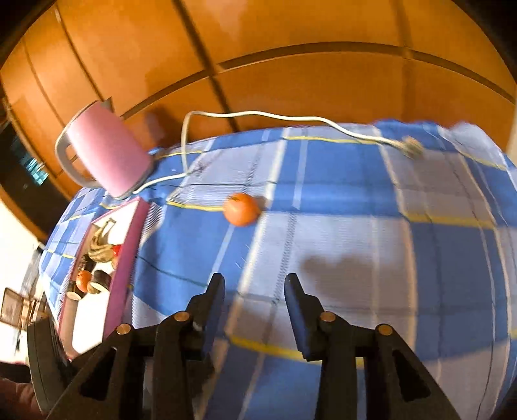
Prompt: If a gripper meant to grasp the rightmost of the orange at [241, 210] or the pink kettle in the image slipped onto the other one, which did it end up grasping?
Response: the pink kettle

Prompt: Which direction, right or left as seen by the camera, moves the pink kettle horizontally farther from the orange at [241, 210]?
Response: left

